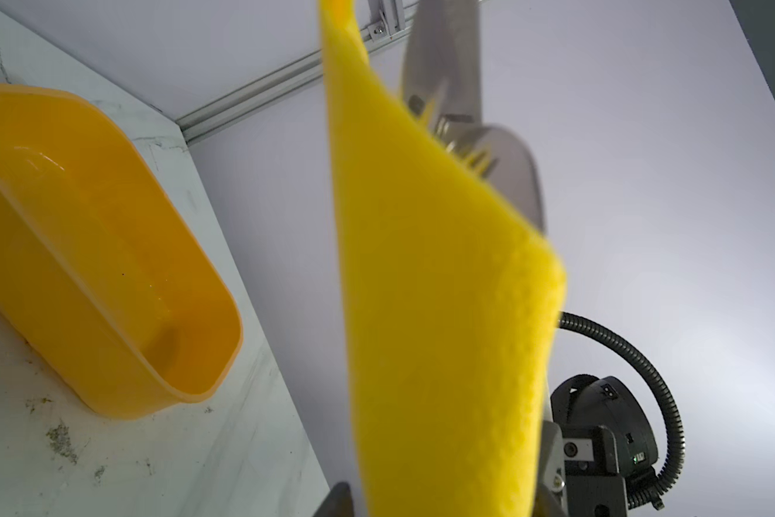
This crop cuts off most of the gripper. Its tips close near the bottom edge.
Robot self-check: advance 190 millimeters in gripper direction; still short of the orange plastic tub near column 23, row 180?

Yes

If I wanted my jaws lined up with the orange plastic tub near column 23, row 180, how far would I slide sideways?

33.5 centimeters left

